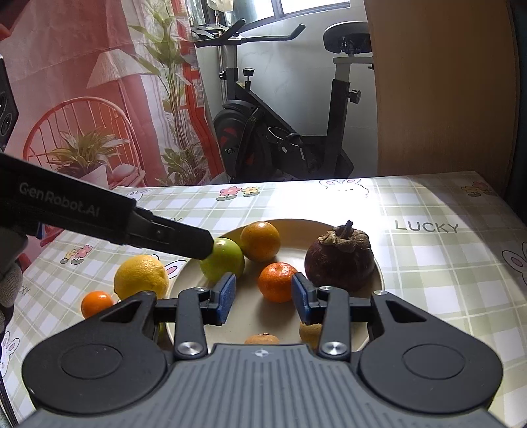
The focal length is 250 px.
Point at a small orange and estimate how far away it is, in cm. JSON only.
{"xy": [275, 278], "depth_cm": 20.4}
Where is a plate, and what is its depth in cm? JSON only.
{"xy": [251, 315], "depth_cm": 20.9}
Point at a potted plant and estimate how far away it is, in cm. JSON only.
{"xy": [85, 156], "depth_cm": 60.9}
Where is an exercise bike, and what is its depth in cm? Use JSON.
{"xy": [259, 143], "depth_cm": 115.9}
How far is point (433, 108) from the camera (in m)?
0.352
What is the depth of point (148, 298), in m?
0.080
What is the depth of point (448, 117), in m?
0.338
